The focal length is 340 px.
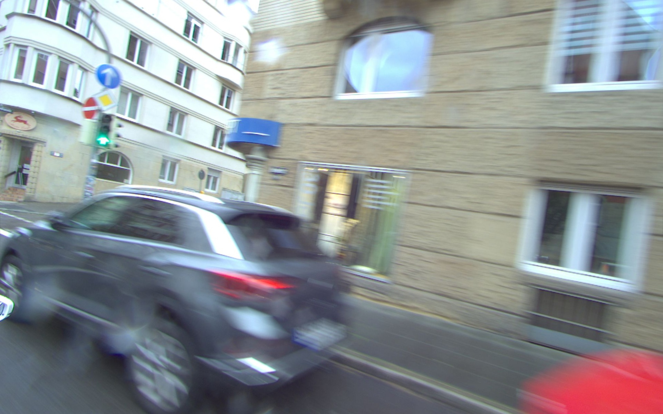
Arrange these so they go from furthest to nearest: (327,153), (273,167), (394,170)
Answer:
1. (273,167)
2. (327,153)
3. (394,170)

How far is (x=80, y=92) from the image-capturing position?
18444mm

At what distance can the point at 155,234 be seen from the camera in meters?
3.19

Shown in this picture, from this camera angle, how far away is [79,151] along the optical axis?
18670 millimetres

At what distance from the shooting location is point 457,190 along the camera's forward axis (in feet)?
19.3

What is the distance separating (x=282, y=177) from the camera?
7.85 metres

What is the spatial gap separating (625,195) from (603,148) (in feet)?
2.38

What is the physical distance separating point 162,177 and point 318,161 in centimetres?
1977

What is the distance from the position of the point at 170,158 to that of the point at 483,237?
22875 mm

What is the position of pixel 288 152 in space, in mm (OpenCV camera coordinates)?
(-1031, -1412, 7834)

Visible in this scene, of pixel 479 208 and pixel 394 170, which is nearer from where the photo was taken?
pixel 479 208

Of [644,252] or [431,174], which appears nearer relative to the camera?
[644,252]

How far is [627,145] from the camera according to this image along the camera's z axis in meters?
4.80

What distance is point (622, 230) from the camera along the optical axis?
214 inches

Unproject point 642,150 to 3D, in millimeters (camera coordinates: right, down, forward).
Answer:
(4285, -875, 4727)

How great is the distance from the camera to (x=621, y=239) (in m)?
5.41

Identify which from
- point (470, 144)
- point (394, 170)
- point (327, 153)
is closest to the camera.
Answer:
point (470, 144)

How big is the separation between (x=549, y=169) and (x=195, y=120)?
24.2m

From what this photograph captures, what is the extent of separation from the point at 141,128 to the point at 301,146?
1820 centimetres

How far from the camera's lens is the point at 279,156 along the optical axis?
7.93 meters

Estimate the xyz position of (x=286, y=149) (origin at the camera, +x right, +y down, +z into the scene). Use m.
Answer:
(-1.07, -1.49, 7.87)

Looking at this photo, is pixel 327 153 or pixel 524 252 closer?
pixel 524 252

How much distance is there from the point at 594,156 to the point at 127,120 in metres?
22.9
